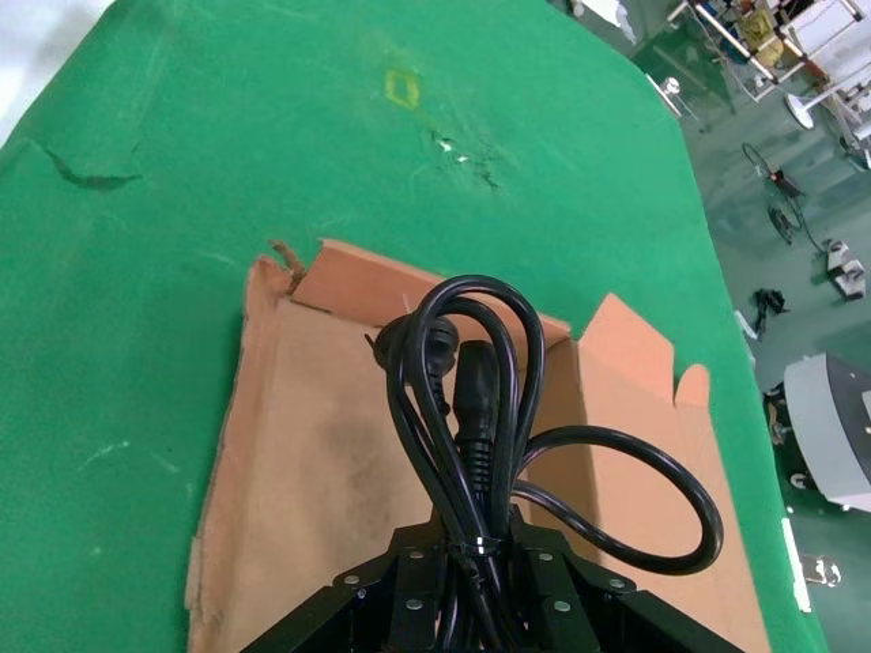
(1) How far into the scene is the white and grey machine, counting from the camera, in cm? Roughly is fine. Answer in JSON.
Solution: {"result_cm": 187}
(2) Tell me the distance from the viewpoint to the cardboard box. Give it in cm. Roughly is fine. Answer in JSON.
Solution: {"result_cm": 28}
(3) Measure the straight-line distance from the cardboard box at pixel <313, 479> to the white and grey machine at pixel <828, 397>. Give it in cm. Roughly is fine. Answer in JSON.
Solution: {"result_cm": 216}
